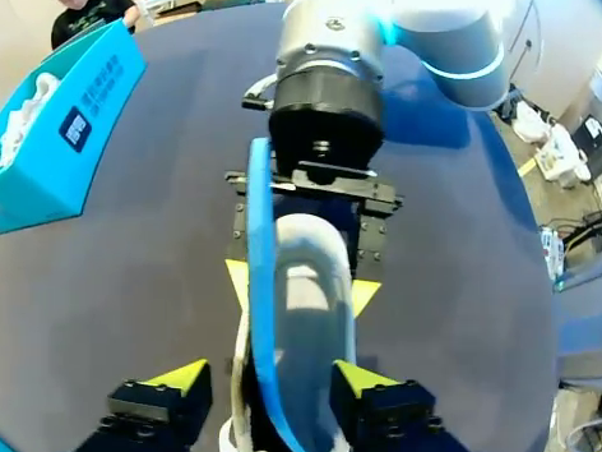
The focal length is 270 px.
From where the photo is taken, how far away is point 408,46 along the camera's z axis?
21.6 centimetres

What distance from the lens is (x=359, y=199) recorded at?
0.19m

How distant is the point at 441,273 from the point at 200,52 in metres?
0.56

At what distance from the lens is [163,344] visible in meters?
0.22

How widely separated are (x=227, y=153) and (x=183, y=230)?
0.356 ft

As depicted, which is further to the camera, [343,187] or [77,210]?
[77,210]

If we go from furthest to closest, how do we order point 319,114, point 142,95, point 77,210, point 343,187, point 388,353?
point 142,95 > point 77,210 > point 388,353 > point 343,187 > point 319,114

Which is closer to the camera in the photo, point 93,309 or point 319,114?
point 319,114

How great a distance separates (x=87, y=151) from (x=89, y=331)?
0.834ft

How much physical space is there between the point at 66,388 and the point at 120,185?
277 mm

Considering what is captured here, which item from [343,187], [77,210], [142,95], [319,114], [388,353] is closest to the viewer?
[319,114]

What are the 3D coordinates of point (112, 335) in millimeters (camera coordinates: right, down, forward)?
(-200, 112, 219)

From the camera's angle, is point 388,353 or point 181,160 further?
point 181,160

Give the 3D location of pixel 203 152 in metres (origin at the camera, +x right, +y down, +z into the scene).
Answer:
(-0.119, -0.095, 0.315)

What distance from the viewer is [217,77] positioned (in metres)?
0.39

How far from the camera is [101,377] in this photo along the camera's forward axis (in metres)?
0.20

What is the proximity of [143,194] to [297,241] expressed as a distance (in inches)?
9.82

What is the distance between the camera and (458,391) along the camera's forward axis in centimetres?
19.9

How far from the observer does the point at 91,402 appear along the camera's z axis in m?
0.18

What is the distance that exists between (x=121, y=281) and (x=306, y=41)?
0.969 feet

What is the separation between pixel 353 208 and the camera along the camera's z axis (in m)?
0.28

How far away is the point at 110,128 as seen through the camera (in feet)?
1.13

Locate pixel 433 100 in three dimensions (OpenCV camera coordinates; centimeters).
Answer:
(21.6, -20.9, 36.8)
